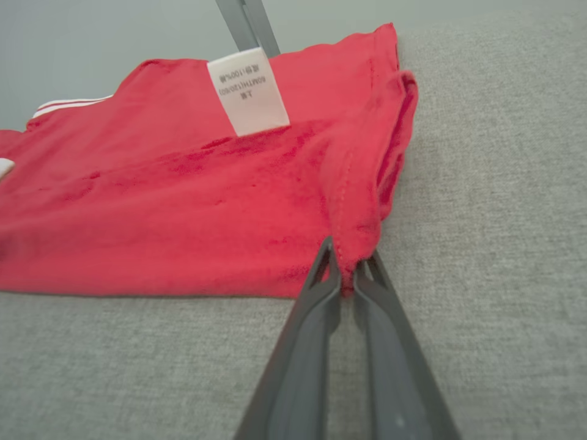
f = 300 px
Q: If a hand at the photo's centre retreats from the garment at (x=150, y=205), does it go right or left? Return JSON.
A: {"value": "right"}
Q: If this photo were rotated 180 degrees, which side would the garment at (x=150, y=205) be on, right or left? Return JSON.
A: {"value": "right"}
